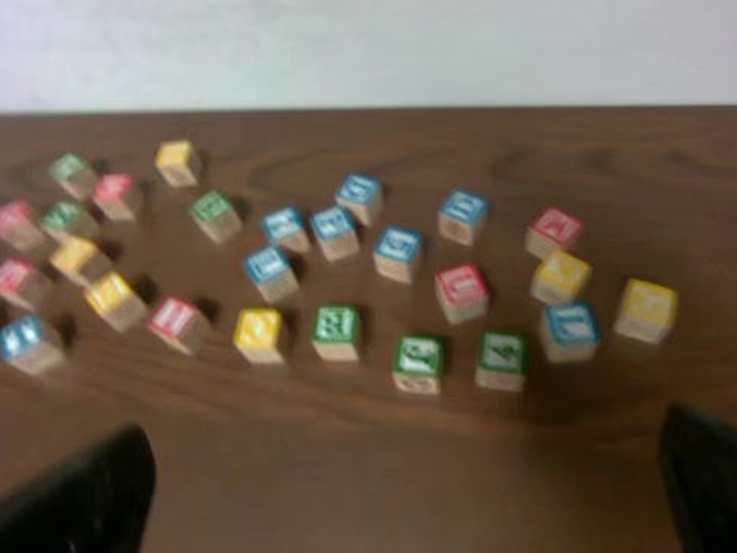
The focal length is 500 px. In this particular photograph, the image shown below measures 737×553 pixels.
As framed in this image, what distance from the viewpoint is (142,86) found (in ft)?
1.895

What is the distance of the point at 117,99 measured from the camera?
1.966 ft

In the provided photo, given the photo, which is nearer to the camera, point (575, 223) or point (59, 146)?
point (575, 223)

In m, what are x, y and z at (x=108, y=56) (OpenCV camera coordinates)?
(-0.282, -0.239, 0.549)

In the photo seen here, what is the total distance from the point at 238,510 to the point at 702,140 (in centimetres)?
51.5

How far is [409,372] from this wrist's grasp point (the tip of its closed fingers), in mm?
251

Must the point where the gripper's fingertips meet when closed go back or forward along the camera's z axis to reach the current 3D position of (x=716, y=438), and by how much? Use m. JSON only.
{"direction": "back", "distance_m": 0.021}

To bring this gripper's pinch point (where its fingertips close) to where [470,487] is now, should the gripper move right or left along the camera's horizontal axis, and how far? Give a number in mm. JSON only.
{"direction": "right", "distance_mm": 63}

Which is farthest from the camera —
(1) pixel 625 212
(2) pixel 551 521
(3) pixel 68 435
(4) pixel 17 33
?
(4) pixel 17 33

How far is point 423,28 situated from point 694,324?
35.0 centimetres

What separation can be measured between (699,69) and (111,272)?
587mm

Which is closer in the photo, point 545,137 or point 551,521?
point 551,521

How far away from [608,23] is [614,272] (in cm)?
22.9

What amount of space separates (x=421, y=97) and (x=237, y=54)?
19.7 centimetres

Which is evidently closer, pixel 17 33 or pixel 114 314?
pixel 114 314

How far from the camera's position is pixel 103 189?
0.490m

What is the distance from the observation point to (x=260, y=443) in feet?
1.186

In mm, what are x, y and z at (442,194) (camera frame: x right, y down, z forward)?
(71, -77, 467)

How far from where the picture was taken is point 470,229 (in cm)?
40.9

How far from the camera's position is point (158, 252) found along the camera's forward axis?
0.475 meters

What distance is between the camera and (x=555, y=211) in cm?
40.1

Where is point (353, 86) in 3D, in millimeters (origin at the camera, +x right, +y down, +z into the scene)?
(-15, -203, 532)

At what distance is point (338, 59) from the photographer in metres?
0.508

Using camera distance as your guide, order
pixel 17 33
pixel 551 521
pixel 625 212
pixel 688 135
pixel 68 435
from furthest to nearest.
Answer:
pixel 17 33, pixel 688 135, pixel 625 212, pixel 68 435, pixel 551 521

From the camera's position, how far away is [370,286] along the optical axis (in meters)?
0.422

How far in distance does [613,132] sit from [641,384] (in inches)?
10.42

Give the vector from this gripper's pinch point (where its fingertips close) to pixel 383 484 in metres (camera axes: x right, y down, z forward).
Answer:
(0.006, 0.105, 0.239)
